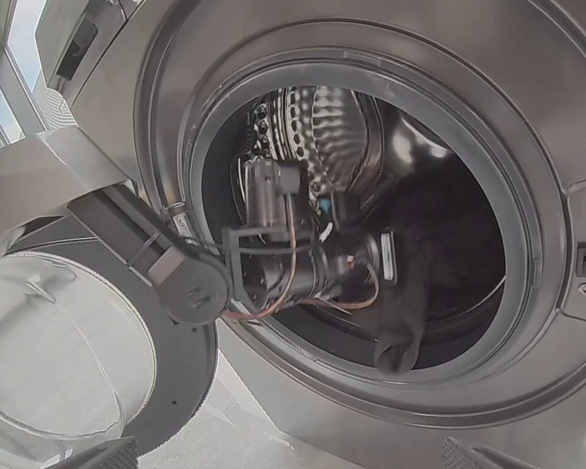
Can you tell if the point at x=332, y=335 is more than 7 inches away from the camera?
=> yes
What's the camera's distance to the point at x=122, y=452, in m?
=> Looks like 0.074 meters.
